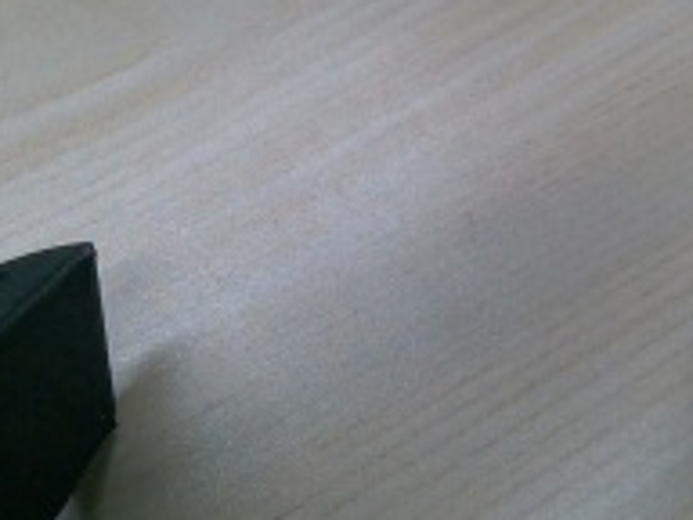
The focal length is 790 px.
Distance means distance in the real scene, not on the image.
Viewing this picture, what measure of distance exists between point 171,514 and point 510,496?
3.8 cm

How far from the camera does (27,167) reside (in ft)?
0.370

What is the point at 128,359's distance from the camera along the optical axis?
0.325ft

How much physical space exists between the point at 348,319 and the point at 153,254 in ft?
0.090

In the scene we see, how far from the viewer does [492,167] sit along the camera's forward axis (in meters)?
0.109

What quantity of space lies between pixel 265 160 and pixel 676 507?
0.226 feet

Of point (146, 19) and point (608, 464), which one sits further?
point (146, 19)

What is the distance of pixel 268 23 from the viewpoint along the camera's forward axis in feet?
0.403

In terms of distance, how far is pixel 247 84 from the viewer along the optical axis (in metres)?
0.118

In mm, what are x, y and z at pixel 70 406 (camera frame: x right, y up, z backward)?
(-27, -15, -81)

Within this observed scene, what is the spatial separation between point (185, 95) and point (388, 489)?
6.4cm

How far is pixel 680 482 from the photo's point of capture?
0.290 feet

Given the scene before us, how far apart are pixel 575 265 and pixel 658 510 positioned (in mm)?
32

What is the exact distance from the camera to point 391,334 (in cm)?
9.9

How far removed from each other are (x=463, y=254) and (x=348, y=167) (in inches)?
0.81

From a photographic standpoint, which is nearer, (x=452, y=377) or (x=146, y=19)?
(x=452, y=377)

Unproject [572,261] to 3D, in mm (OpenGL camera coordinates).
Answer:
(30, 0, -102)

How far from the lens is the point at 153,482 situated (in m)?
0.092

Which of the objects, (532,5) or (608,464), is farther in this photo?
(532,5)

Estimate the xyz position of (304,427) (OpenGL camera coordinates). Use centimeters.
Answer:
(-0.5, -2.0, -9.4)

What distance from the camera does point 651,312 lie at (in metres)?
0.098
